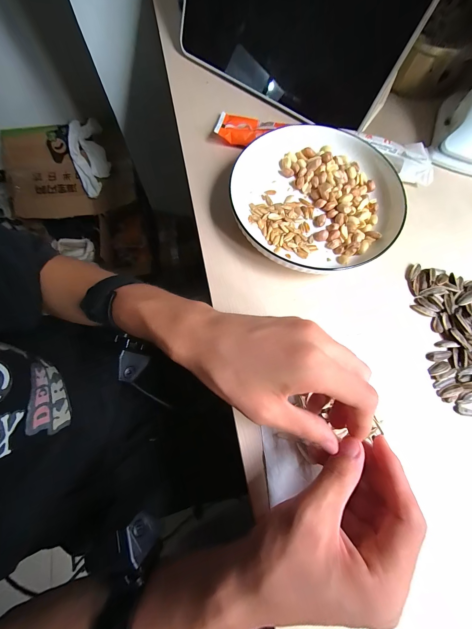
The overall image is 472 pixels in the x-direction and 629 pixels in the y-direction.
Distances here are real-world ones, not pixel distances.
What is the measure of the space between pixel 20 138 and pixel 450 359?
1.403m

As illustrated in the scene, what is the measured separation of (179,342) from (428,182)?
0.351m

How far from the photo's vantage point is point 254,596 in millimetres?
142

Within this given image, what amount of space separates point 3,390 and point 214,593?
0.239 metres

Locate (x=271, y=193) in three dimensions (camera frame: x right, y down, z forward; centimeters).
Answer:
(4.1, -14.1, 28.3)

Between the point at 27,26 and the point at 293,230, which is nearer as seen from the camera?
the point at 293,230

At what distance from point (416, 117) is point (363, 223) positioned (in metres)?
0.254

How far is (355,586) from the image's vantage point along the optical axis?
12.8cm

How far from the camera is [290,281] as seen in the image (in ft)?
0.863

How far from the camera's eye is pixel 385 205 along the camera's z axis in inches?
10.60

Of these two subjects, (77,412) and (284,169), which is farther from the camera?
(77,412)

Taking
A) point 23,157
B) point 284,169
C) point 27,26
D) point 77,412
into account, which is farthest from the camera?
point 23,157

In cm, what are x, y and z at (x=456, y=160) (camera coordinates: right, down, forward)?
(27.6, -19.3, 30.3)

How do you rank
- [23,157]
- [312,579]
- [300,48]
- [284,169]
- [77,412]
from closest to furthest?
1. [312,579]
2. [284,169]
3. [77,412]
4. [300,48]
5. [23,157]

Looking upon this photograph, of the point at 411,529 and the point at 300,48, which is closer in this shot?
the point at 411,529

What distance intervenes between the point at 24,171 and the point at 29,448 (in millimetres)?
1070

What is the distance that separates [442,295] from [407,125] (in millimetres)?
295

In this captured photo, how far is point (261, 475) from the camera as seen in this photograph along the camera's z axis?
8.05 inches

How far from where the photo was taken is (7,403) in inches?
9.06

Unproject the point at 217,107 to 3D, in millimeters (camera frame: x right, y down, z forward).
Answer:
(-25, -276, 323)

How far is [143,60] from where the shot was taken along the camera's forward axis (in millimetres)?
587

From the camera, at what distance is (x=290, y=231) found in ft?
0.858

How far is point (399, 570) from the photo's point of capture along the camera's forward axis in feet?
0.418
